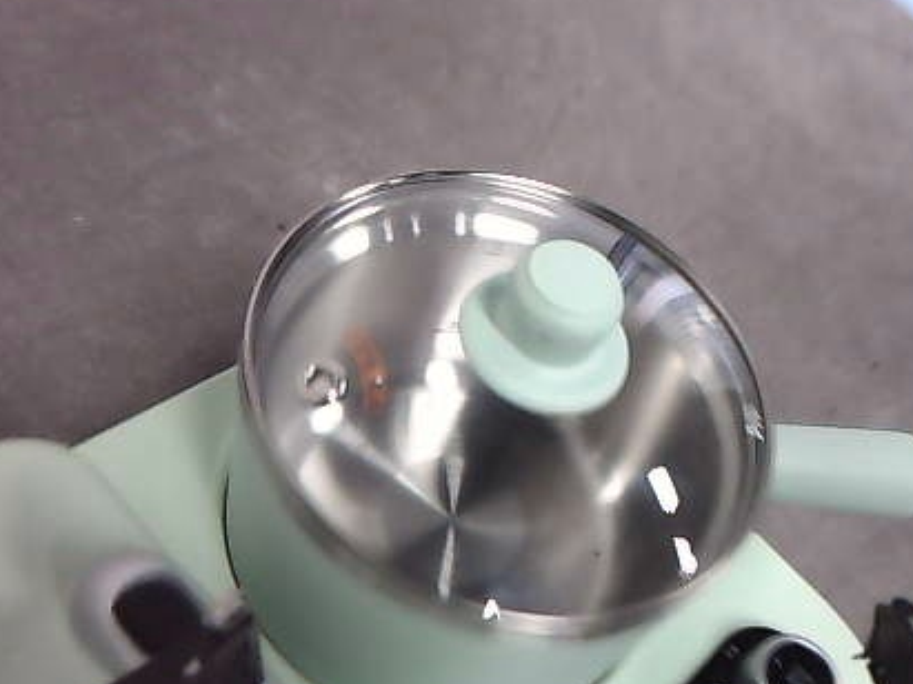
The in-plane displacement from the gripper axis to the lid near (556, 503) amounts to 5 mm left and 54 mm down.
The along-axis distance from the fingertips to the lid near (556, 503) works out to 143 mm.
